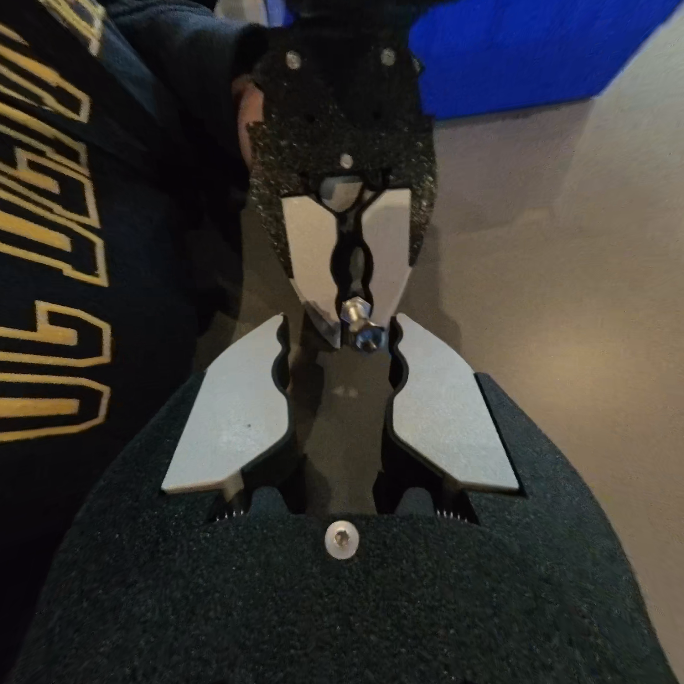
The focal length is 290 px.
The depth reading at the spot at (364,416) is 18.7 cm.
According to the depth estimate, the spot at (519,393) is 18.9 cm from the camera.
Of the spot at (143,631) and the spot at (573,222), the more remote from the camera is the spot at (573,222).
